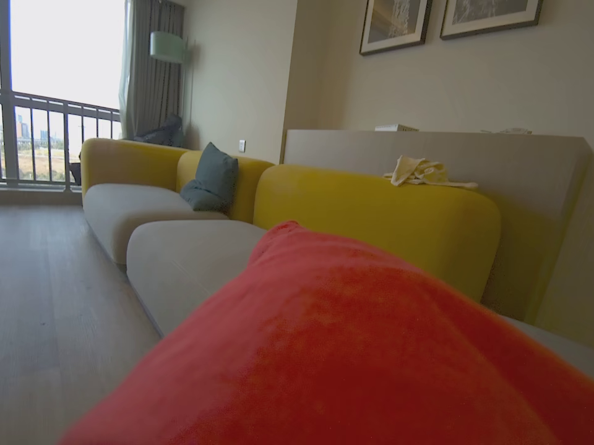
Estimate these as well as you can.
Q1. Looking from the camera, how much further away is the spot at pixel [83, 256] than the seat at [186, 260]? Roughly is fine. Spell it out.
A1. three feet

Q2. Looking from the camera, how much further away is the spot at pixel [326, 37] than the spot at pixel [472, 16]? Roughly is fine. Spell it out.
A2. two feet

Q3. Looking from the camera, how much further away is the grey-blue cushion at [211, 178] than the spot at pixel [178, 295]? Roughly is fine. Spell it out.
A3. three feet

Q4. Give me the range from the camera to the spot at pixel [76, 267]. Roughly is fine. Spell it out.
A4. five feet

